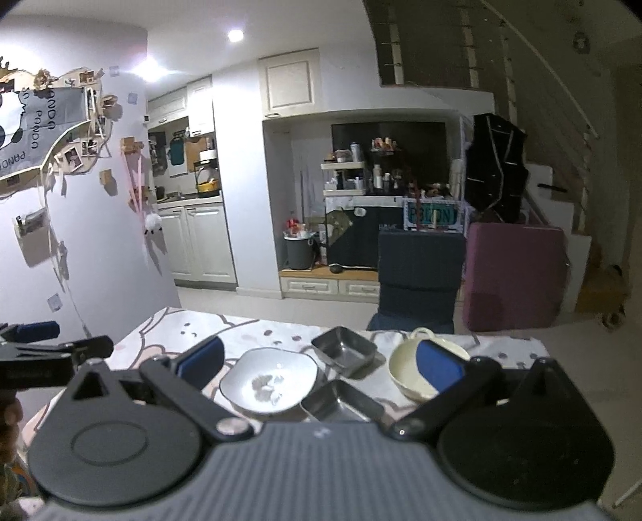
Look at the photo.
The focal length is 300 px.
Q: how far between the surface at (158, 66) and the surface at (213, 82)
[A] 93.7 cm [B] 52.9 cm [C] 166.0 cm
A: [B] 52.9 cm
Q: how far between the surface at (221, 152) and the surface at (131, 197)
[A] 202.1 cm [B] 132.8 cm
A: [B] 132.8 cm
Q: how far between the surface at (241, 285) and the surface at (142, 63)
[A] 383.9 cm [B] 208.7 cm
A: [B] 208.7 cm
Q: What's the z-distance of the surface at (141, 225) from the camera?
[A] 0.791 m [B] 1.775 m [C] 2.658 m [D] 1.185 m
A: [D] 1.185 m
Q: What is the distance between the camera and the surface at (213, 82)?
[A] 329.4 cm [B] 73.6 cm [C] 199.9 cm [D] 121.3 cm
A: [C] 199.9 cm
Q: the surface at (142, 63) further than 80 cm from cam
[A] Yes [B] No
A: [A] Yes
